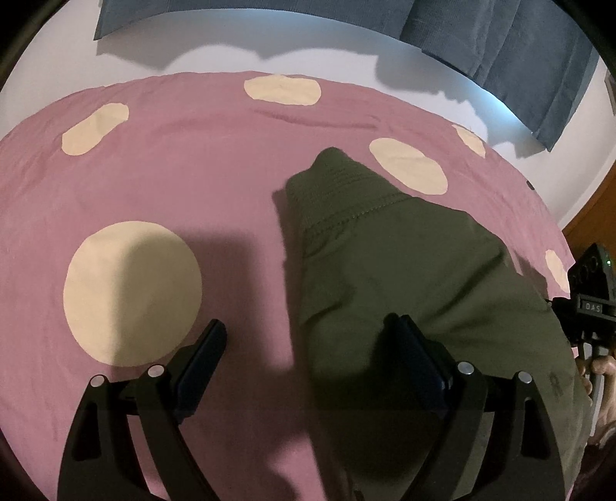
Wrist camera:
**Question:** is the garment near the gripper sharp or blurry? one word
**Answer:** Sharp

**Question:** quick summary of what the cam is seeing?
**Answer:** A dark two-fingered gripper hovers over an olive green garment lying on a pink fabric with cream spots, with a hand and another black device at the right edge and blue-grey fabric hanging at the top.

**Question:** what depth is the olive garment at (404, 270) at
Reply in plain English.
**Answer:** 12.4 cm, roughly.

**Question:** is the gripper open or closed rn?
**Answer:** Open, jaws apart

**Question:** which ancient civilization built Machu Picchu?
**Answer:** The Inca built Machu Picchu in the 15th century.

